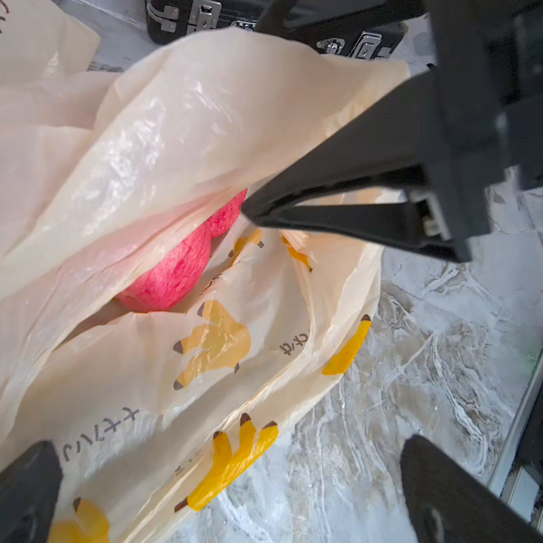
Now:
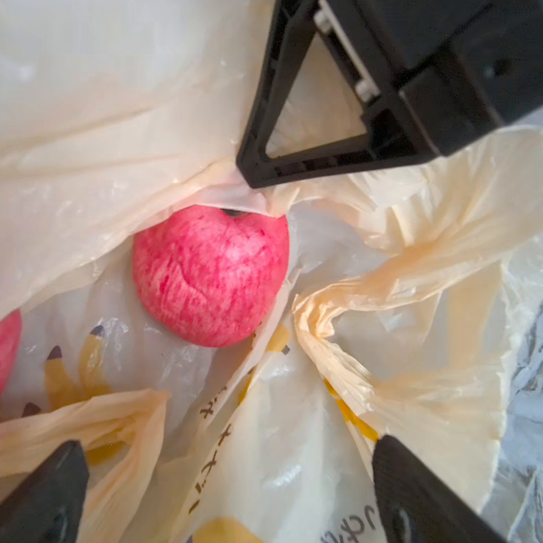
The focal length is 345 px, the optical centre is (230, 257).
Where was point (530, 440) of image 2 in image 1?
[433, 317]
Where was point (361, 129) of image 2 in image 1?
moved
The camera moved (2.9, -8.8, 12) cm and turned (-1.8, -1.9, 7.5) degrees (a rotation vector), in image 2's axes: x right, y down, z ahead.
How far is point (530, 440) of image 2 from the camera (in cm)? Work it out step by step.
Same point in image 1: (433, 317)
Lens distortion: small, but non-square pixels can throw off triangulation
Depth by eye ≈ 21.1 cm
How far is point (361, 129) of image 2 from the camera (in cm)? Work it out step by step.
Same point in image 1: it moved, so can't triangulate
Depth by eye ≈ 11.1 cm
